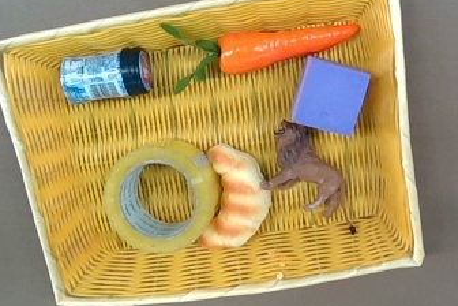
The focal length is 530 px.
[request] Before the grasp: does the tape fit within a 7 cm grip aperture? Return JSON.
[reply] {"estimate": false}
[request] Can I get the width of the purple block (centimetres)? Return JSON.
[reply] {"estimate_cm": 6.2}
